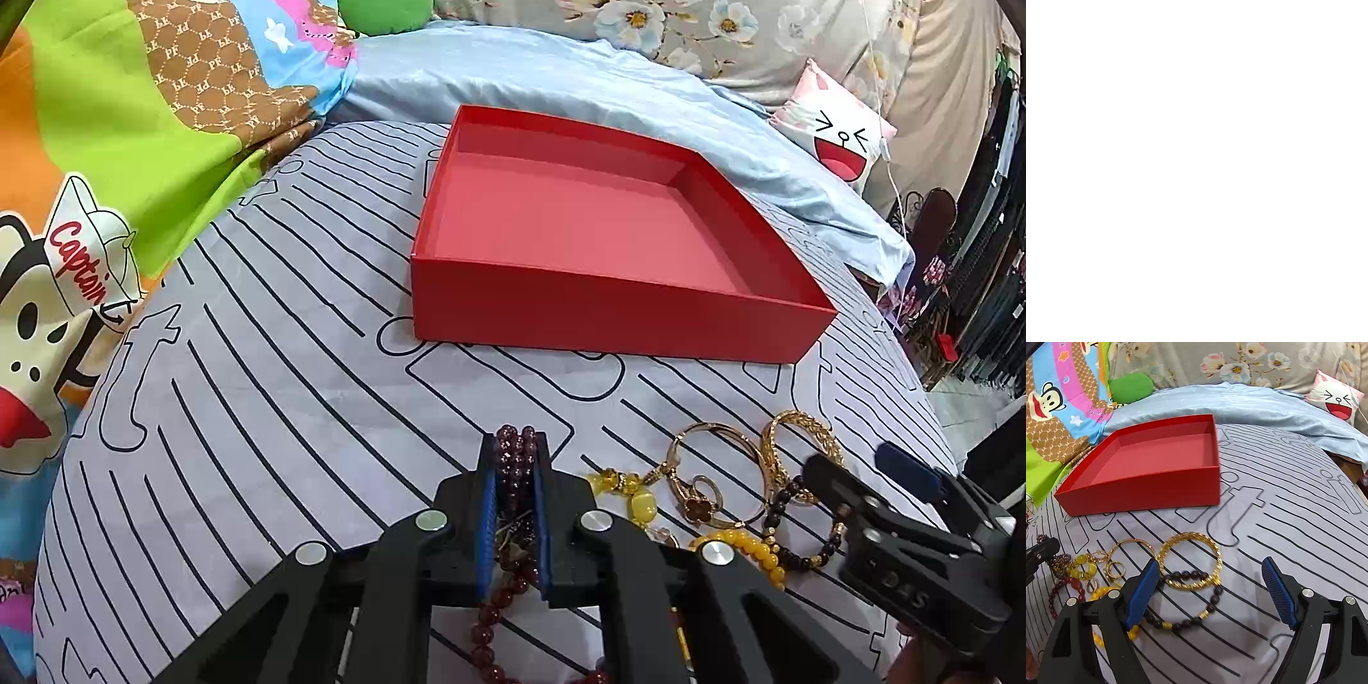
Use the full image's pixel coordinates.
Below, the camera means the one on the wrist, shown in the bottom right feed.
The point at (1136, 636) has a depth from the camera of 99 mm.
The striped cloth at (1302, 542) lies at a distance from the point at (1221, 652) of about 128 mm.
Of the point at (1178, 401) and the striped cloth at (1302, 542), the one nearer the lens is the striped cloth at (1302, 542).
